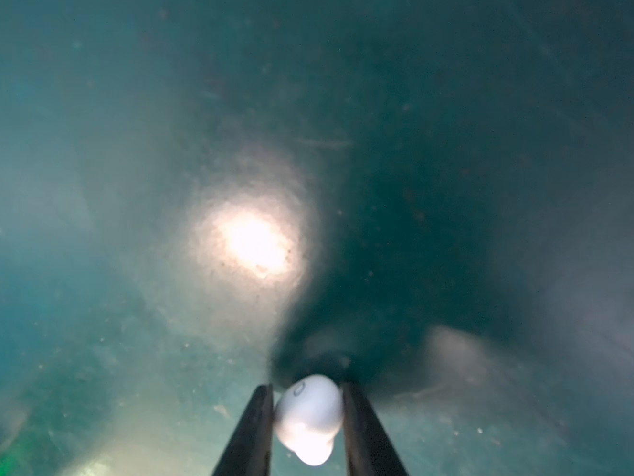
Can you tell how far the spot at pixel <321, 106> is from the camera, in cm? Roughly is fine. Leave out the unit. 6
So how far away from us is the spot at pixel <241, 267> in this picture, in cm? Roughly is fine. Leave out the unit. 9
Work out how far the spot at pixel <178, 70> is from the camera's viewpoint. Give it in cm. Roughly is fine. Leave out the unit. 7
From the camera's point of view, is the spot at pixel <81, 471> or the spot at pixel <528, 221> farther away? spot at pixel <81, 471>
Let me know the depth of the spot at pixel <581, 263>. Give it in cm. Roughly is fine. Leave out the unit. 7
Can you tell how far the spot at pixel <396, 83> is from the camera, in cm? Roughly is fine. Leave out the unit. 6
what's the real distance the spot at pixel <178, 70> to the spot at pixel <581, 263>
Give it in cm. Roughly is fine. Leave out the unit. 9
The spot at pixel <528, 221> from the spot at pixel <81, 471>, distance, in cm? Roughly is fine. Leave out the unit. 21
